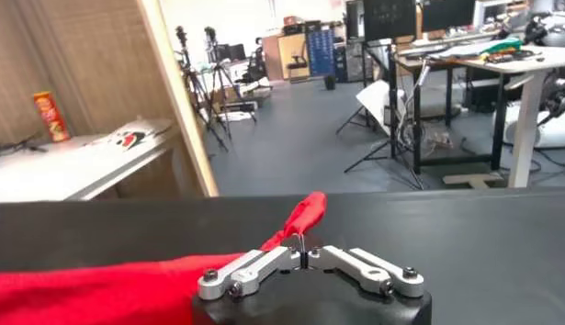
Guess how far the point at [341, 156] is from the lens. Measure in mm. 2681 millimetres
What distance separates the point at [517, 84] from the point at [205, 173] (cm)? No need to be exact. 121 centimetres
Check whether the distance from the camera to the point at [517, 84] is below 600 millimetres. no
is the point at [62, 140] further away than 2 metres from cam no
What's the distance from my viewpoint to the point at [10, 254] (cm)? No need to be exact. 47 centimetres
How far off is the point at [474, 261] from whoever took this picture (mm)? 301 millimetres
